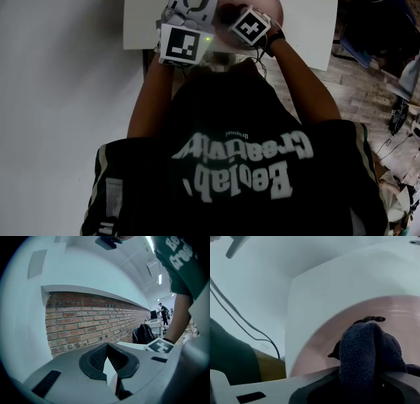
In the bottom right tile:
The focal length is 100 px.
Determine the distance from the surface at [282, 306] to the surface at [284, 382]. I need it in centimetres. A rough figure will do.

52 cm.

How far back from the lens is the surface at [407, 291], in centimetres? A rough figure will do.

13 cm.

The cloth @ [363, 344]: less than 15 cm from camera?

Yes.

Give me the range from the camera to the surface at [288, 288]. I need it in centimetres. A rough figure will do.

48 cm.

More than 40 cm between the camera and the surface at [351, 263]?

No.

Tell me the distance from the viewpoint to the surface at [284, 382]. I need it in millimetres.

80 mm.

